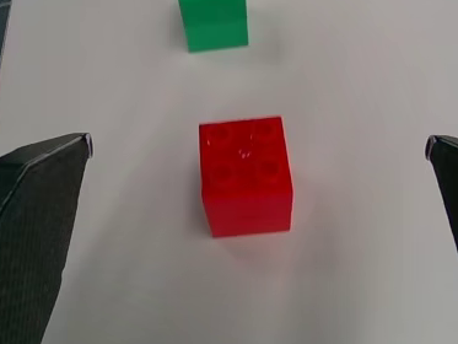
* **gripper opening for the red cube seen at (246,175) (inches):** 1.1
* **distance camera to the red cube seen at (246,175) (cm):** 15.2
